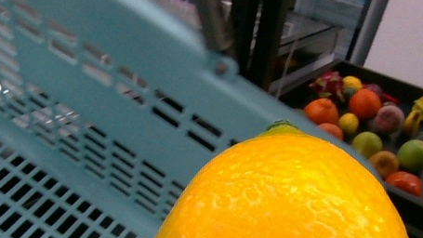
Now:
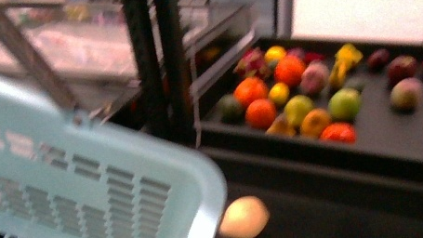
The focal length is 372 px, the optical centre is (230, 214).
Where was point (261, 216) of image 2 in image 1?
out of view
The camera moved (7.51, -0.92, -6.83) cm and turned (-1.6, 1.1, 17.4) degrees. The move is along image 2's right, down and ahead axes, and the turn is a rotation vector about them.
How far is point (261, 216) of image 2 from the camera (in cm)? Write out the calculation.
In image 1: out of view, so can't triangulate
Depth ~ 69.0 cm
